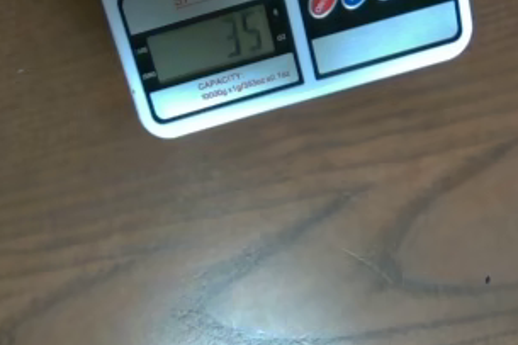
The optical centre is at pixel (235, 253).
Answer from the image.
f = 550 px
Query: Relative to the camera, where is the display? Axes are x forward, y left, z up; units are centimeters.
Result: 23.4, 0.4, 9.0
